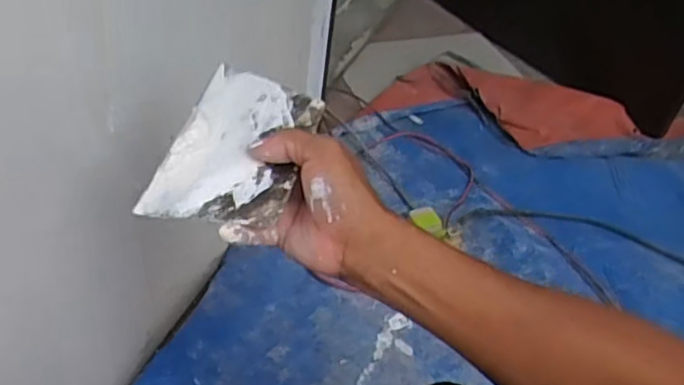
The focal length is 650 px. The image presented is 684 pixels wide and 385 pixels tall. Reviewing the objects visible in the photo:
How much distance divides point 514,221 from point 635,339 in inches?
28.37

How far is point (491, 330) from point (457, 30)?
1.352m

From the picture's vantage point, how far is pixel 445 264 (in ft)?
1.378

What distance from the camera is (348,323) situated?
2.949 ft

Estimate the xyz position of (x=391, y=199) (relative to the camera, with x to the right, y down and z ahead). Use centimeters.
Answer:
(8.5, 1.2, 110.8)

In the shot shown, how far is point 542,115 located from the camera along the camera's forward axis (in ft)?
4.310

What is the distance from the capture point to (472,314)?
0.416 m

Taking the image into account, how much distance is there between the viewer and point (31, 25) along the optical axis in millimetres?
427

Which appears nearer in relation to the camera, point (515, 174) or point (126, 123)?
point (126, 123)

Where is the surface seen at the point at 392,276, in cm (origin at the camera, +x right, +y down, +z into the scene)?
(3.3, 5.4, 42.1)

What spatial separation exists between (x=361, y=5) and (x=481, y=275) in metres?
1.362

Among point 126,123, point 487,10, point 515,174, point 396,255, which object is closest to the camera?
point 396,255

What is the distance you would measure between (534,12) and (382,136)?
2.164ft

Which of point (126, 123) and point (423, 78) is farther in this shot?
point (423, 78)

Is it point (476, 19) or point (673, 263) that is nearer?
point (673, 263)

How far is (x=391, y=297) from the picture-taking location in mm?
428

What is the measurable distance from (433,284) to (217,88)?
0.741ft

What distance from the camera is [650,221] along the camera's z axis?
1.123 metres

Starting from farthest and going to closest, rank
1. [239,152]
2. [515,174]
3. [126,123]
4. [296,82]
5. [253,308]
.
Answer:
[515,174], [296,82], [253,308], [126,123], [239,152]

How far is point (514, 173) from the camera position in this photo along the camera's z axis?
1277 millimetres

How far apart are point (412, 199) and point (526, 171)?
28.6 centimetres

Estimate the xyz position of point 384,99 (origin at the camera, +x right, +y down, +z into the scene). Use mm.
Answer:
(85, -186, 1301)

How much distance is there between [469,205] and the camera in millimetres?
1119
